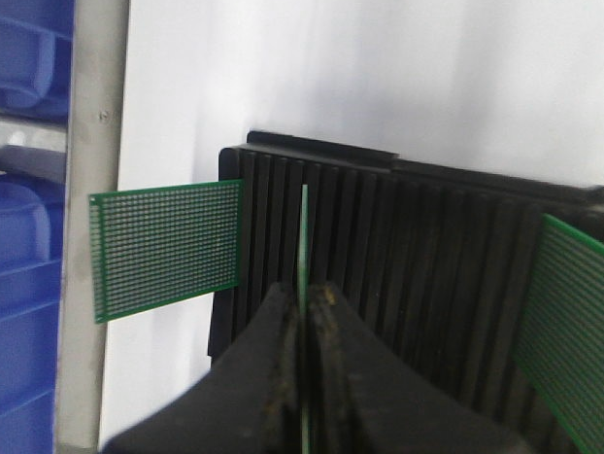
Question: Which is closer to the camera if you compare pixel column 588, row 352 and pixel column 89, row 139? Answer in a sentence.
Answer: Pixel column 588, row 352 is closer to the camera.

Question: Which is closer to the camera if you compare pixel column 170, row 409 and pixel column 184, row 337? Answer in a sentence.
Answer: Pixel column 170, row 409 is closer to the camera.

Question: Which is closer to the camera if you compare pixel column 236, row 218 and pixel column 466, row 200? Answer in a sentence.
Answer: Pixel column 466, row 200 is closer to the camera.

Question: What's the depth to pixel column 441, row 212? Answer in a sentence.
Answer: The depth is 19.9 centimeters.

